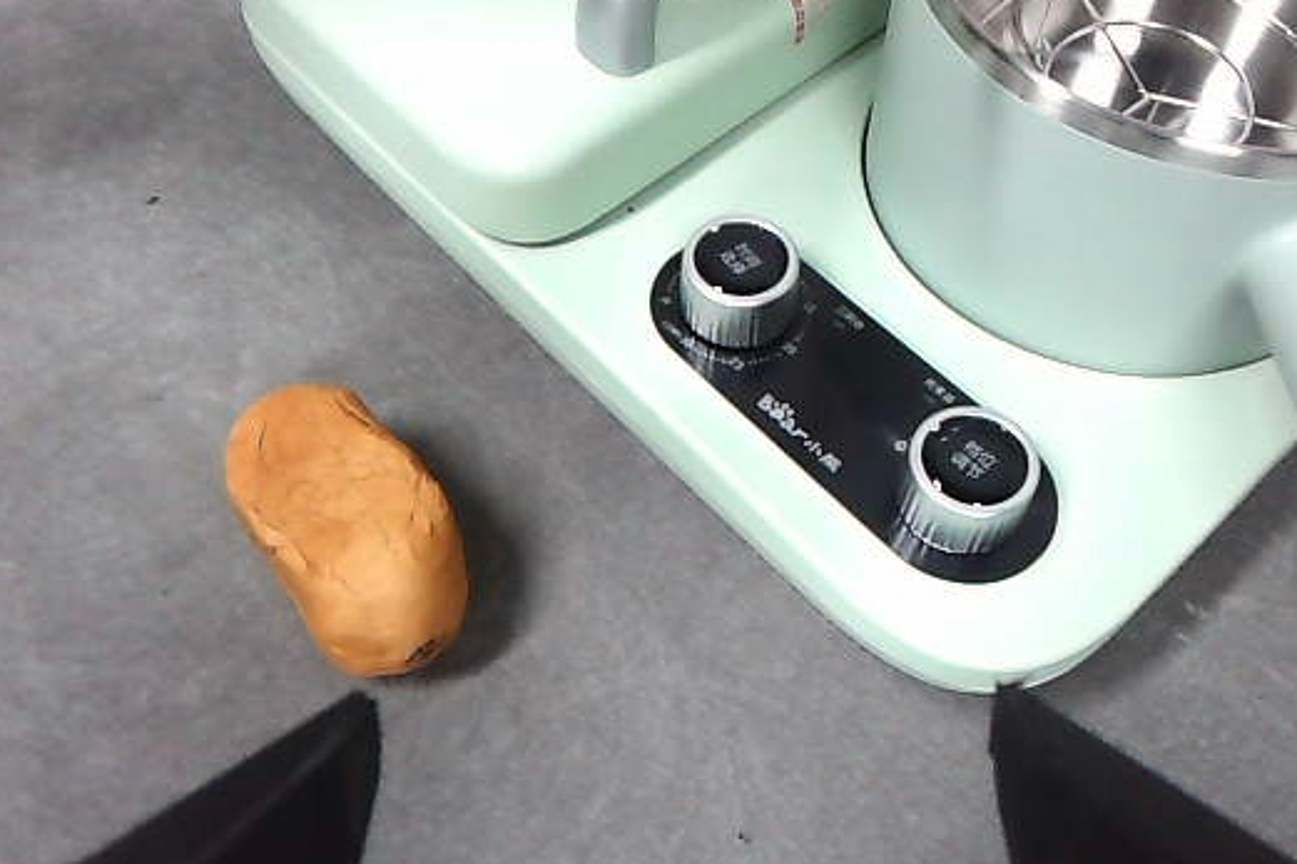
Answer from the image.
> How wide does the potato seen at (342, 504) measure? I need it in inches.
1.8 in
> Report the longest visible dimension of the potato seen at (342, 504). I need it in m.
0.091 m
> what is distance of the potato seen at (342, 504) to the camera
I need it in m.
0.307 m
